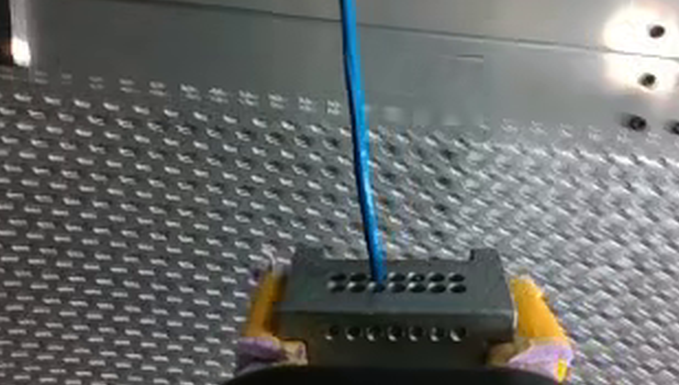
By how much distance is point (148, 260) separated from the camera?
0.497m

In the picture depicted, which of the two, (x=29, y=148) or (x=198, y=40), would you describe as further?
(x=29, y=148)

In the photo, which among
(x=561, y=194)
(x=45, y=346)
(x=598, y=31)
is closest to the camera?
(x=598, y=31)

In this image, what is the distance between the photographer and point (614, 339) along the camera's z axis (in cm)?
48.9

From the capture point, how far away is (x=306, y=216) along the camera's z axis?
0.477 m

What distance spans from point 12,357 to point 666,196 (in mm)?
504

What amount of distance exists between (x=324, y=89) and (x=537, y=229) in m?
0.182

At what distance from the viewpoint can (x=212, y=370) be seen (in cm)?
52.2

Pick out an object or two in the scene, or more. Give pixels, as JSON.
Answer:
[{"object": "connector", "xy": [383, 287]}]

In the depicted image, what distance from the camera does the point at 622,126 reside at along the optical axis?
0.440 metres

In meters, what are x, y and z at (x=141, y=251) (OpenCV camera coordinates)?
(-0.143, 0.043, 0.495)

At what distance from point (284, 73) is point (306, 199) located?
0.089 meters

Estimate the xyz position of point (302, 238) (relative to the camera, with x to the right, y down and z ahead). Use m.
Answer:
(-0.027, 0.034, 0.483)

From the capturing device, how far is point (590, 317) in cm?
48.5

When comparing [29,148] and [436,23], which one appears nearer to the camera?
[436,23]

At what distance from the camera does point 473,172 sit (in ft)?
1.503

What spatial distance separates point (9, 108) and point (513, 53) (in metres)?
0.343

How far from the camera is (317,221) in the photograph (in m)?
0.478
